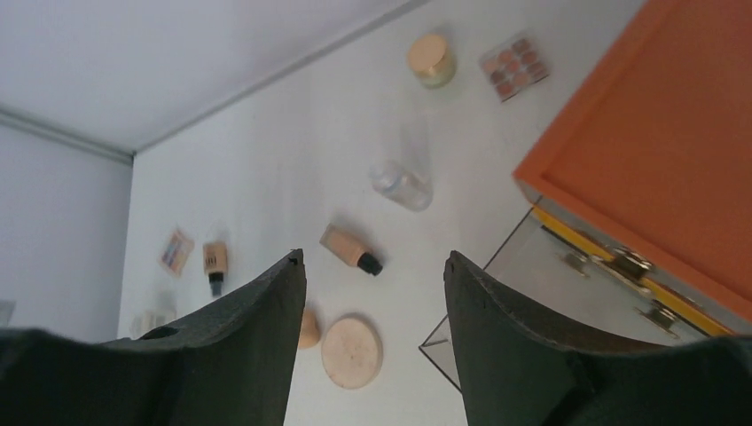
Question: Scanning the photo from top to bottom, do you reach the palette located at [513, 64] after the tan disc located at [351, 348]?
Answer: no

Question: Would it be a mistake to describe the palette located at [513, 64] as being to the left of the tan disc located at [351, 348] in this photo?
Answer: yes

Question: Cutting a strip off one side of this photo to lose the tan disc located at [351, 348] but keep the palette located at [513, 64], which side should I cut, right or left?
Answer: left

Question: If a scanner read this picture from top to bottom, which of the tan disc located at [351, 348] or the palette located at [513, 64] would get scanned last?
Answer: the tan disc

